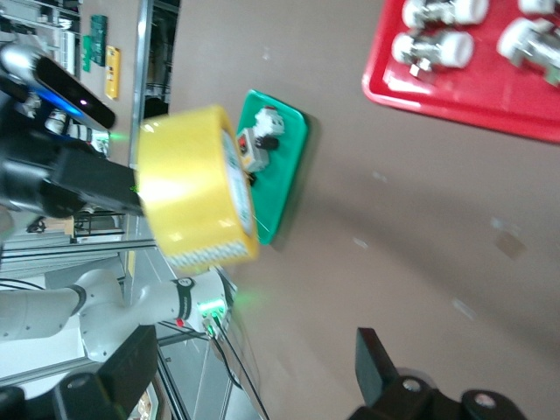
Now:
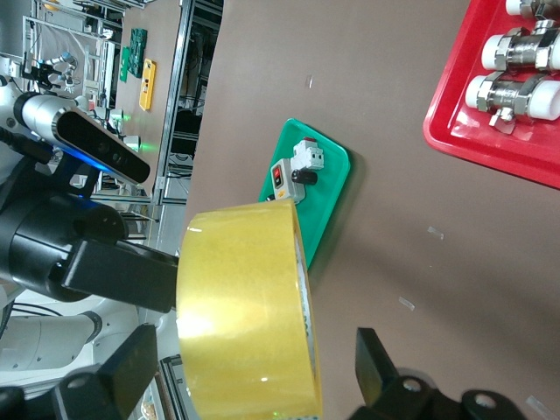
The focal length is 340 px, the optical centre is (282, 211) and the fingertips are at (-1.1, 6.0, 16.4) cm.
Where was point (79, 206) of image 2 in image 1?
[56, 139]
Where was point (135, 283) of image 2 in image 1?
[107, 179]
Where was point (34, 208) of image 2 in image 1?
[18, 142]
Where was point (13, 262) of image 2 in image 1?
[9, 185]
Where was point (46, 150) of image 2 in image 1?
[25, 93]
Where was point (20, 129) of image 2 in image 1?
[2, 73]
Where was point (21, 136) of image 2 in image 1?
[4, 78]
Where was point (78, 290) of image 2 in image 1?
[66, 186]
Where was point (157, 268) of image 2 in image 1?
[122, 168]
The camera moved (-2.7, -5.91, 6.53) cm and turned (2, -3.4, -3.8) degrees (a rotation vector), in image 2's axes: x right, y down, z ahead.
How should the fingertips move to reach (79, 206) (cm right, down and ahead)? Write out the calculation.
In image 1: (56, 139)
Lens distortion: small
Without the rotation = (56, 139) rotated by (-2, 3.4, 3.8) degrees = (90, 140)
Parallax in y = 140 − 206 = -66 px
Pixels from centre = 140 − 211 = -71 px
Depth = (focal length × move down − pixels from centre × move ahead) / parallax = (340 × (-5.91) − (-71) × 6.53) / (-66) = (-2009.4 − (-463.63)) / (-66) = -1545.77 / (-66) = 23.4 cm
Right of the camera ≈ -14.1 cm
Down from the camera ≈ -0.3 cm
From the fingertips = (right, down, depth) − fingertips = (-14.1, -0.3, 23.4) − (-1.1, 6.0, 16.4) = (-13.0, -6.3, 7.0) cm
If I closed now, would that point be between the fingertips? no
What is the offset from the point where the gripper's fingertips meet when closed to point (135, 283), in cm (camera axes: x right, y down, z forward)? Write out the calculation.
In image 1: (107, 179)
Lens distortion: small
Without the rotation = (107, 179) rotated by (-2, 3.4, 3.8) degrees = (134, 181)
Parallax in y = 181 − 283 = -102 px
Pixels from centre = 181 − 211 = -30 px
Depth = (focal length × move down − pixels from centre × move ahead) / parallax = (340 × (-5.91) − (-30) × 6.53) / (-102) = (-2009.4 − (-195.9)) / (-102) = -1813.5 / (-102) = 17.8 cm
Right of the camera = (x − centre x) × depth / focal length = (135 − 282) × 17.8 / 340 = -7.7 cm
Down from the camera = (y − centre y) × depth / focal length = (283 − 211) × 17.8 / 340 = 3.8 cm
From the fingertips = (right, down, depth) − fingertips = (-7.7, 3.8, 17.8) − (-1.1, 6.0, 16.4) = (-6.6, -2.2, 1.4) cm
If I closed now, would that point be between the fingertips? no
